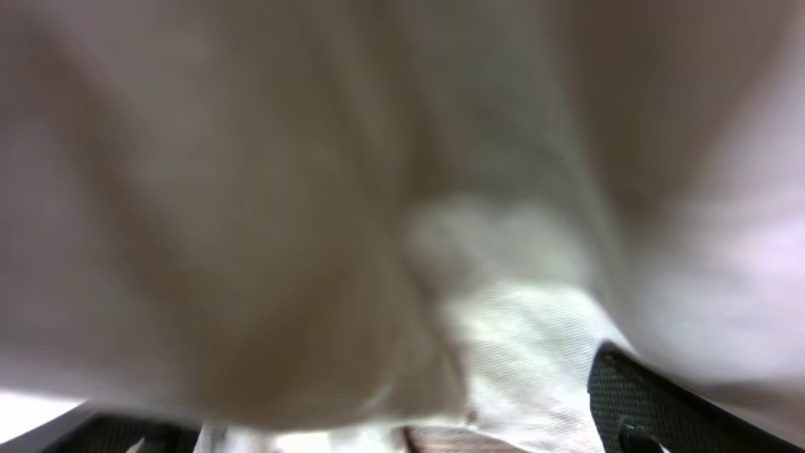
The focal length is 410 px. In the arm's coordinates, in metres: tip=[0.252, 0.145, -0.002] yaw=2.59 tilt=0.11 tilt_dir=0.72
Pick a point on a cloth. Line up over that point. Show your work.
Cloth: at (356, 200)
Where the gripper would land: (399, 343)
Error right in the image ~ -0.009 m
Error up in the image ~ 0.040 m
Image right, in the arm's axes = (cos(yaw), sin(yaw)) = (cos(2.59), sin(2.59)) = (-0.852, 0.524)
Image up, in the arm's axes = (-sin(yaw), cos(yaw)) = (-0.524, -0.852)
Move = error right * image right + error up * image up = -0.009 * (-0.852, 0.524) + 0.040 * (-0.524, -0.852) = (-0.013, -0.039) m
Goal = tip + move = (0.252, 0.145) + (-0.013, -0.039) = (0.239, 0.106) m
Length of the move = sqrt((-0.013)**2 + (-0.039)**2) = 0.041 m
Lined up before the move (within 0.02 m)? 0.041 >= 0.02, so no
